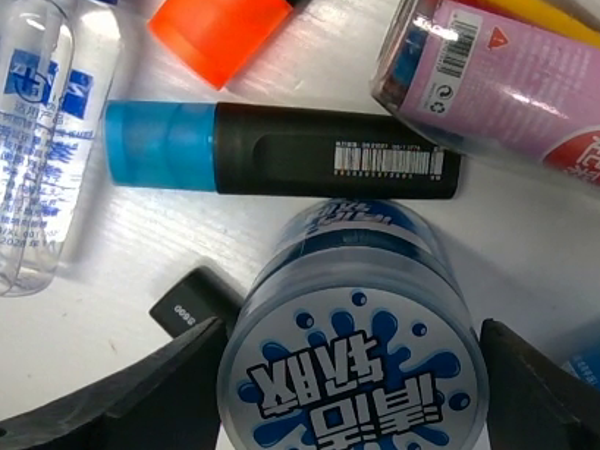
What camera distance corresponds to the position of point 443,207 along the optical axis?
0.185m

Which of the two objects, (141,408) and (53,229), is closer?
(141,408)

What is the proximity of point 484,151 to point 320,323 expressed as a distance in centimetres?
6.6

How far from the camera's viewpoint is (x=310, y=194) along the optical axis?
0.178 metres

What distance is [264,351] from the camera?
0.406 feet

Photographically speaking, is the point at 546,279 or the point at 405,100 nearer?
the point at 405,100

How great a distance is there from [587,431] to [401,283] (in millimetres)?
52

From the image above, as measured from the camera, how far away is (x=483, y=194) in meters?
0.182

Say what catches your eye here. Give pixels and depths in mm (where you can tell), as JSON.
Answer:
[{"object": "clear blue-capped bottle", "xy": [27, 119]}, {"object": "blue-ended highlighter", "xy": [291, 164], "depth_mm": 172}, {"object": "upright round blue roll", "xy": [352, 395], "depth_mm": 124}, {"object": "pink tube", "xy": [584, 97], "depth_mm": 131}]

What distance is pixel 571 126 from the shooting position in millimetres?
135

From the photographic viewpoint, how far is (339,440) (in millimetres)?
127

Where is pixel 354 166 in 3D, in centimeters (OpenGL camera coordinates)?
(1.6, 1.7, -17.1)

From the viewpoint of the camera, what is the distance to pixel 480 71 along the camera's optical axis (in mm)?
131

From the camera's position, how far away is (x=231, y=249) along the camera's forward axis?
0.648ft

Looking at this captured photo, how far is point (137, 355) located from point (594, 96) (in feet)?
0.562

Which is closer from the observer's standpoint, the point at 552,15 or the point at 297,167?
the point at 552,15

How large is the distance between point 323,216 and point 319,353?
0.054 m

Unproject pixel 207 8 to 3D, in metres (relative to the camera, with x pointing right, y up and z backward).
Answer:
(-0.024, 0.058, -0.162)
